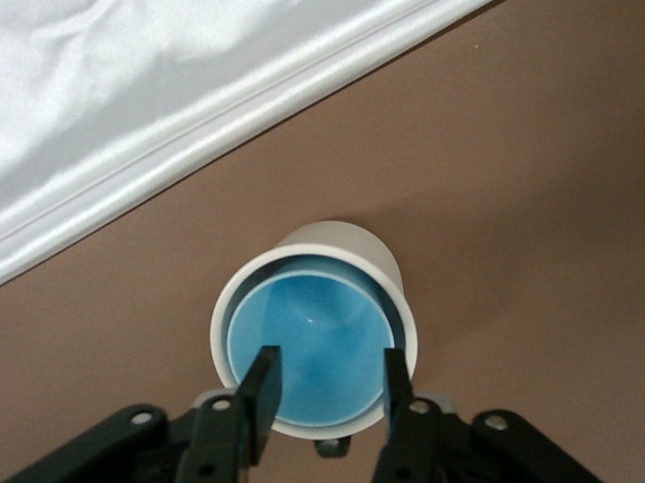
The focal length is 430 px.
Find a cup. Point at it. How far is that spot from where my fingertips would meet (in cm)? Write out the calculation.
Where the fingertips would meet: at (331, 383), depth ≈ 16.4 cm
Cup: at (321, 296), depth ≈ 26.7 cm
Ahead = object depth - fingertip depth = 26.7 - 16.4 = 10.3 cm
Right of the fingertips ≈ -1.2 cm
Down from the fingertips ≈ -1.5 cm
Straight-line distance = sqrt(ahead^2 + right^2 + down^2) = sqrt(10.3^2 + (-1.2)^2 + (-1.5)^2) = 10.5 cm
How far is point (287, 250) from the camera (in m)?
0.186
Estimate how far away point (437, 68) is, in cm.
24.7
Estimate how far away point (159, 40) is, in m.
0.251
